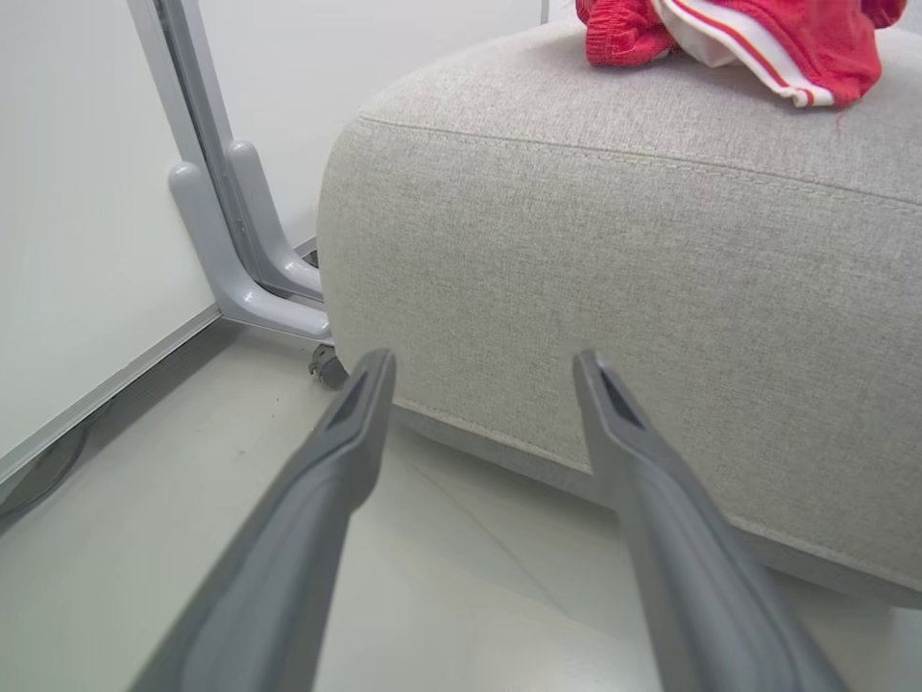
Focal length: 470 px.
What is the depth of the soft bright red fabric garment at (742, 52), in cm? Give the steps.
True span ~ 15.2 cm
Edge pixels: (587, 52), (876, 52)
Span in pixels = 876 - 587 = 289 px
Distance = focal length * true span / span in pixels = 470 * 15.2 / 289 = 24.7 cm
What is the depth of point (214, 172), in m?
0.54
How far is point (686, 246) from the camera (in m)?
0.24
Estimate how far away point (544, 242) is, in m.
0.27
